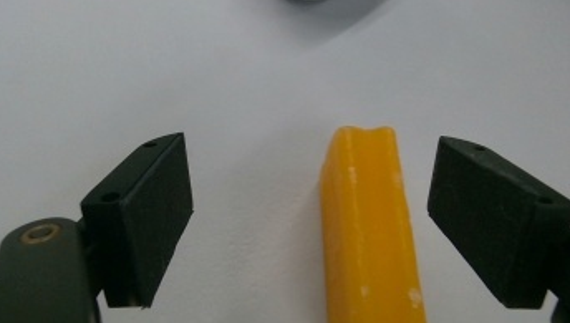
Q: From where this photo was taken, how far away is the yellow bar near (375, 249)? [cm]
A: 14.8
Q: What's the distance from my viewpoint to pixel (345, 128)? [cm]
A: 17.4
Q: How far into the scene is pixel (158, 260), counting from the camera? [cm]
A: 8.5
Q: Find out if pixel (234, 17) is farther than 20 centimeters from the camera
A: Yes
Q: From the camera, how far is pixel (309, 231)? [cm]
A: 21.8
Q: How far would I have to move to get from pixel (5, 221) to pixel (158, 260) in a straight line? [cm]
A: 17.9
